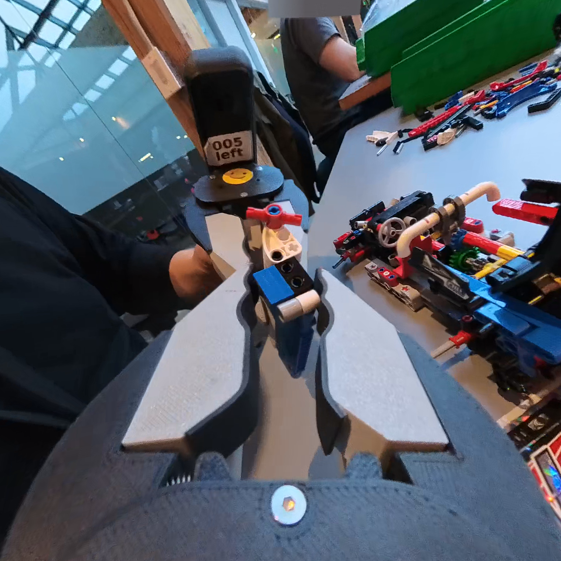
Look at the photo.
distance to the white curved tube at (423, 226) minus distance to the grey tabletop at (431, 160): -237 mm.
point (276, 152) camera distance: 1408 mm.
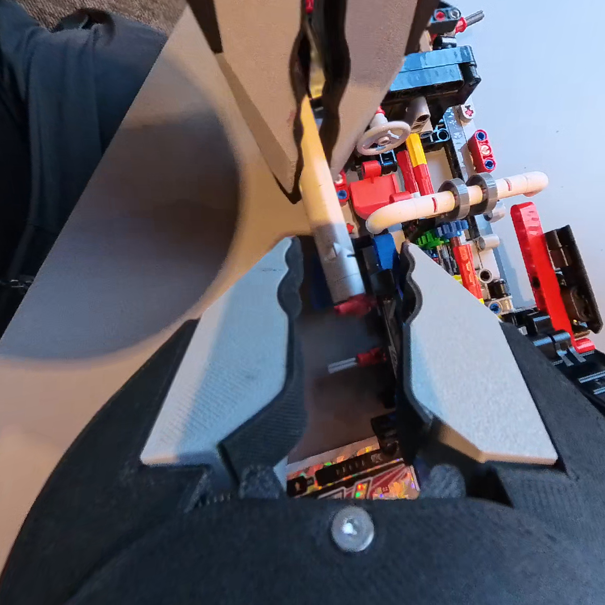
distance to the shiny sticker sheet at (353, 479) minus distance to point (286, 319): 87 mm.
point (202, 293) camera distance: 191 mm.
